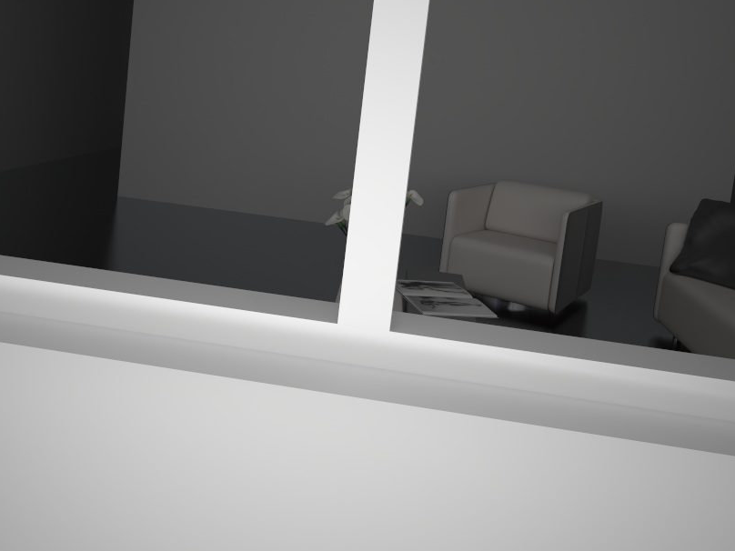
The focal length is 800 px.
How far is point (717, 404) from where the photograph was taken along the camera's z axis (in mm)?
1231

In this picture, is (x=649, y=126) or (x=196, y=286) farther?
(x=649, y=126)

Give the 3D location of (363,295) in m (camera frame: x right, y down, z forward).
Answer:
(-0.01, 0.03, 1.24)

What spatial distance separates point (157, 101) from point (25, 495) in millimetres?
5636

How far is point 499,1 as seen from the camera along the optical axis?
646cm

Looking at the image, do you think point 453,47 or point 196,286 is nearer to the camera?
point 196,286

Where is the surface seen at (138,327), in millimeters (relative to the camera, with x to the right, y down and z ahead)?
(-362, 82, 1277)

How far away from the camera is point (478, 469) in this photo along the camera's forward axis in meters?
1.63

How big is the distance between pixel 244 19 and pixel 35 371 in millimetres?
5549

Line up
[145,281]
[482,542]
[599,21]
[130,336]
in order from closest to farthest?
[130,336] → [145,281] → [482,542] → [599,21]

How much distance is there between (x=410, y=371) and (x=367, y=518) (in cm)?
53

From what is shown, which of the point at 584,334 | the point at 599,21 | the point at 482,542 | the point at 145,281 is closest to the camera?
the point at 145,281

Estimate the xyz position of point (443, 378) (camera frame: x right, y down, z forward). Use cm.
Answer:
(11, 15, 125)

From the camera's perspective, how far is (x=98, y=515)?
1718 millimetres

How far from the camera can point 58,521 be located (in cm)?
173

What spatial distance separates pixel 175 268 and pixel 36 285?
376 centimetres

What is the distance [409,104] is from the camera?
116 cm

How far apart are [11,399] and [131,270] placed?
3229 millimetres

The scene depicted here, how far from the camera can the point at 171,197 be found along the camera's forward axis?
7.07 meters

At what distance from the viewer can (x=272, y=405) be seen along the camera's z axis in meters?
1.63

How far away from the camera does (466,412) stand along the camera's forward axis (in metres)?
1.14

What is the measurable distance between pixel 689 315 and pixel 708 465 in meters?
2.99

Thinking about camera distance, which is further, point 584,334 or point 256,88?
point 256,88
